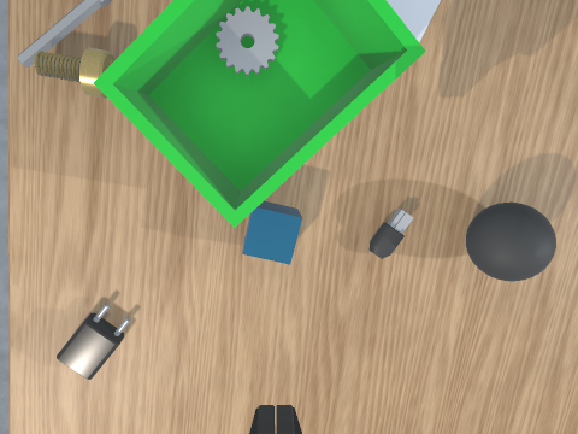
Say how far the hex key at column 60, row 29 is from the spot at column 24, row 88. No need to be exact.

Straight line: 5 cm.

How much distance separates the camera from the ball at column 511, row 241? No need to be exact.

Roughly 28 cm from the viewpoint.

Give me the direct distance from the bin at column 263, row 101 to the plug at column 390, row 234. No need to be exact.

14 cm

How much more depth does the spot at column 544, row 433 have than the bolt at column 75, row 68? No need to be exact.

By about 11 cm.

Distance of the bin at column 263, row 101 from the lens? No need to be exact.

That's 30 cm.

